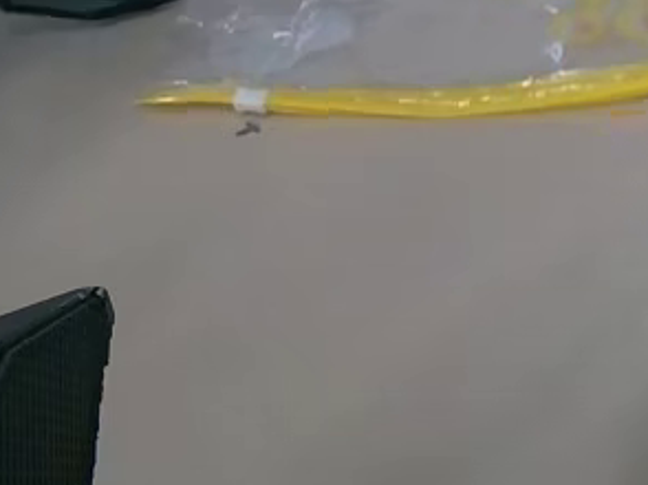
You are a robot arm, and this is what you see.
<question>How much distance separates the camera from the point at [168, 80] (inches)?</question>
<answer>around 12.2 inches</answer>
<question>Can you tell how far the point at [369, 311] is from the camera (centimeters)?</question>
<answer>around 22.8 centimeters</answer>
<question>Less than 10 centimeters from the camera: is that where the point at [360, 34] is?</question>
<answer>no</answer>
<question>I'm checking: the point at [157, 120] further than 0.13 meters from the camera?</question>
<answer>yes</answer>
